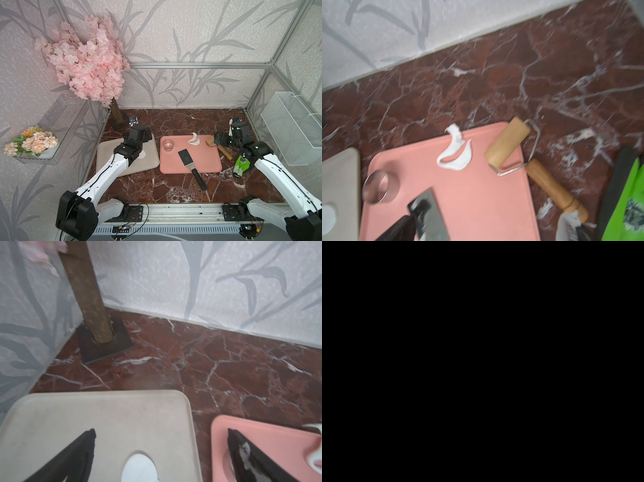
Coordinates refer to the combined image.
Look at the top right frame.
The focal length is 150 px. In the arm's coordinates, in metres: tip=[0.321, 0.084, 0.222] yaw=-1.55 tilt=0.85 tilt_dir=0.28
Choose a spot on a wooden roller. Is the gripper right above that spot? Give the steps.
Wooden roller: at (506, 144)
Spot straight below the gripper: (519, 203)
Gap right in the picture ~ -0.012 m
Gap up in the picture ~ 0.096 m
Picture right, in the arm's axes = (cos(yaw), sin(yaw)) = (cos(-1.55), sin(-1.55)) = (0.021, -1.000)
Picture up, in the arm's axes = (-sin(yaw), cos(yaw)) = (1.000, 0.021)
Move = gap right * picture right + gap up * picture up = -0.012 * (0.021, -1.000) + 0.096 * (1.000, 0.021) = (0.096, 0.014) m
Target = tip + move = (0.321, 0.084) + (0.096, 0.014) = (0.417, 0.098) m
Length of the move = sqrt(0.096**2 + 0.014**2) = 0.097 m
Lined up (within 0.02 m)? 0.097 >= 0.02, so no
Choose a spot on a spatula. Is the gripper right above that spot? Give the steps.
Spatula: at (430, 219)
Spot straight below the gripper: (519, 203)
Gap right in the picture ~ -0.184 m
Gap up in the picture ~ -0.032 m
Picture right, in the arm's axes = (cos(yaw), sin(yaw)) = (cos(-1.55), sin(-1.55)) = (0.021, -1.000)
Picture up, in the arm's axes = (-sin(yaw), cos(yaw)) = (1.000, 0.021)
Move = gap right * picture right + gap up * picture up = -0.184 * (0.021, -1.000) + (-0.032) * (1.000, 0.021) = (-0.036, 0.183) m
Target = tip + move = (0.321, 0.084) + (-0.036, 0.183) = (0.285, 0.267) m
Length of the move = sqrt((-0.036)**2 + 0.183**2) = 0.187 m
Lined up (within 0.02 m)? 0.187 >= 0.02, so no
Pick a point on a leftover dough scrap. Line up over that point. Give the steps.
Leftover dough scrap: at (463, 159)
Spot straight below the gripper: (519, 203)
Gap right in the picture ~ -0.115 m
Gap up in the picture ~ 0.082 m
Picture right, in the arm's axes = (cos(yaw), sin(yaw)) = (cos(-1.55), sin(-1.55)) = (0.021, -1.000)
Picture up, in the arm's axes = (-sin(yaw), cos(yaw)) = (1.000, 0.021)
Move = gap right * picture right + gap up * picture up = -0.115 * (0.021, -1.000) + 0.082 * (1.000, 0.021) = (0.080, 0.117) m
Target = tip + move = (0.321, 0.084) + (0.080, 0.117) = (0.401, 0.201) m
Length of the move = sqrt(0.080**2 + 0.117**2) = 0.142 m
Already lined up (within 0.02 m)? 0.142 >= 0.02, so no
